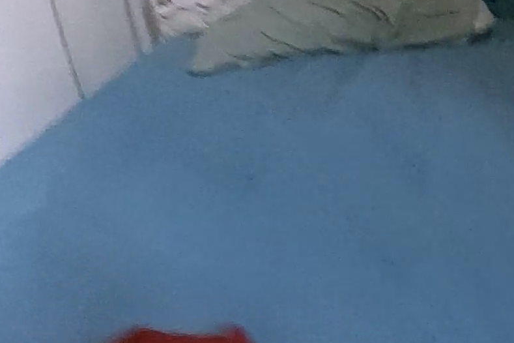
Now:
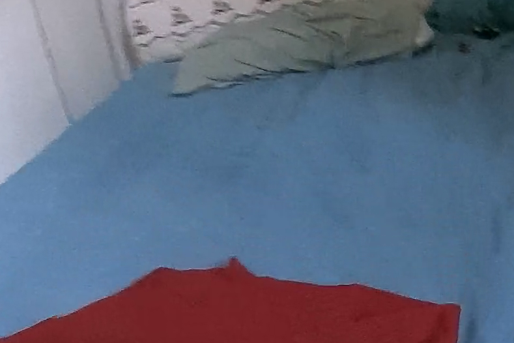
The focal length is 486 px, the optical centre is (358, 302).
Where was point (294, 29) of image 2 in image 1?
[333, 5]
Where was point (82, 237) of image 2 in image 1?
[60, 251]
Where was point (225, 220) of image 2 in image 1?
[230, 248]
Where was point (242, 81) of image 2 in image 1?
[270, 61]
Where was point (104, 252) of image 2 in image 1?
[79, 278]
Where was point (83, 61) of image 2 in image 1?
[99, 33]
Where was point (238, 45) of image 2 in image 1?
[267, 20]
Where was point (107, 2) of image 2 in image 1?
out of view
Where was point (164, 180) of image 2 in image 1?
[164, 180]
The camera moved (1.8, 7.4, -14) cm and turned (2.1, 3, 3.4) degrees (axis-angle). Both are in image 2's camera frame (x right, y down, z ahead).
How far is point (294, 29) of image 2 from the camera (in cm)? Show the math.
In image 1: (333, 5)
Lens distortion: too large to triangulate
Estimated depth ≈ 105.8 cm
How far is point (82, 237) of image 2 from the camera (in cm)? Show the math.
In image 1: (60, 251)
Lens distortion: too large to triangulate
Estimated depth ≈ 61.7 cm
